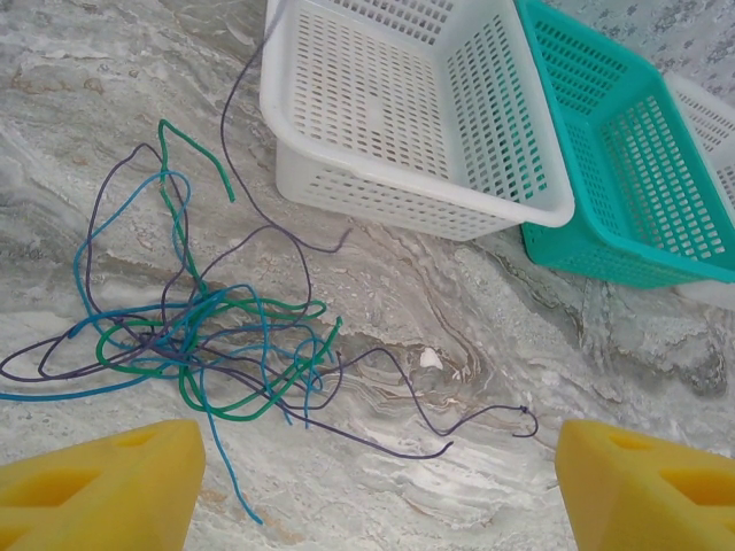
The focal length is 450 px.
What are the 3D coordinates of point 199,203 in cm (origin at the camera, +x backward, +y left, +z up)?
(-34.0, 13.2, 5.5)

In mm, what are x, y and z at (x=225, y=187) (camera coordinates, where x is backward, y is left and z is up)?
(-356, 117, 70)

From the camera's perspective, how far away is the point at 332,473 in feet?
0.97

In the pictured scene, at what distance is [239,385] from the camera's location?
29.6 cm

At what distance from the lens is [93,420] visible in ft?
0.83

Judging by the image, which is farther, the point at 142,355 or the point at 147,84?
the point at 147,84

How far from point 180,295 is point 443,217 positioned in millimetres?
212

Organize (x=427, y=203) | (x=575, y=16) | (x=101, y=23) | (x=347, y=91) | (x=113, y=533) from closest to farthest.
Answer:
1. (x=113, y=533)
2. (x=427, y=203)
3. (x=101, y=23)
4. (x=347, y=91)
5. (x=575, y=16)

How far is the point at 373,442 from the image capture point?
0.32 meters

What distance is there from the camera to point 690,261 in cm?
42.6

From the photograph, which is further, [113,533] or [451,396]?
[451,396]

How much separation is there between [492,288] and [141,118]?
33.9cm

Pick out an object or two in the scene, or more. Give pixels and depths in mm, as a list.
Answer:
- marbled table (575, 378): 437 mm

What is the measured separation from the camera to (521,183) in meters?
0.41

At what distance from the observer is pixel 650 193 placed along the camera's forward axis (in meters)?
0.58

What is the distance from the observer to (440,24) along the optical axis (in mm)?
537

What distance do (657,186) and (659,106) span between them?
0.385ft

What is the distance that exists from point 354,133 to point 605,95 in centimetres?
43.0
